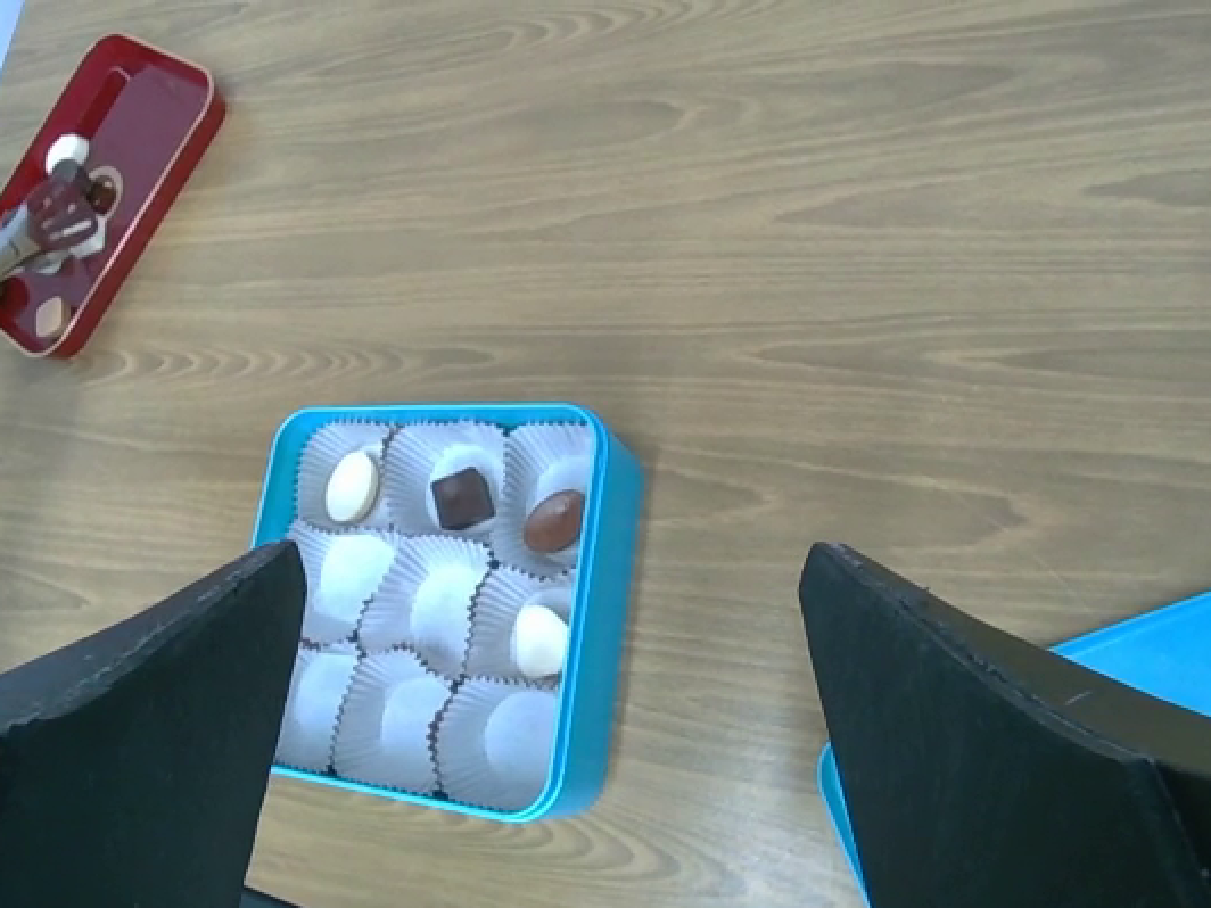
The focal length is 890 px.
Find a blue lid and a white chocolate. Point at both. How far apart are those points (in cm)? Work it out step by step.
Blue lid: pixel (1175, 661), depth ≈ 33.2 cm
White chocolate: pixel (351, 481), depth ≈ 48.7 cm
Gap in the image plane ≈ 35.3 cm
Depth gap = 48.7 - 33.2 = 15.5 cm
Distance = sqrt(gap in the image plane^2 + depth gap^2) = sqrt(35.3^2 + 15.5^2) = 38.6 cm
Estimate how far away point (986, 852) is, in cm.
9.0
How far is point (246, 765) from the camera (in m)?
0.126
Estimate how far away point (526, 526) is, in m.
0.438
